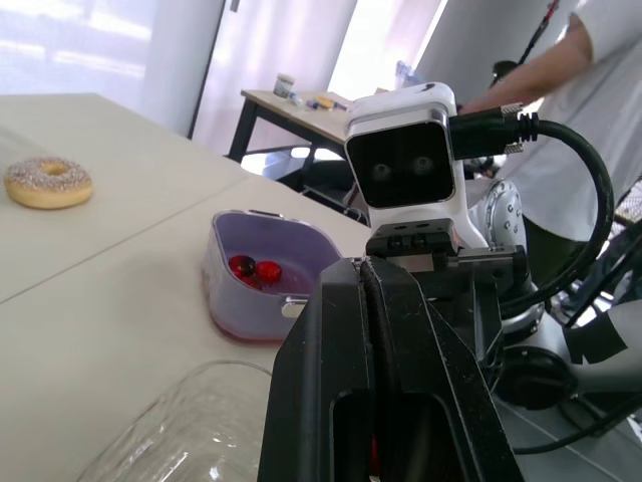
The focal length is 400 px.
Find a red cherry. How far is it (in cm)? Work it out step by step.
Location: (268, 271)
Opposite edges: (256, 272), (281, 272)
Size in pixels = 281 - 256 = 25 px
Actual size ~ 2.9 cm
Depth = focal length * actual size / size in pixels = 400 * 2.9 / 25 = 46.4 cm
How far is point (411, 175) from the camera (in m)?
0.16
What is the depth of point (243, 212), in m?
0.46
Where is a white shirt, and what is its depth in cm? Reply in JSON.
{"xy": [598, 104], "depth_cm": 85.9}
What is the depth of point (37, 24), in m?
0.76
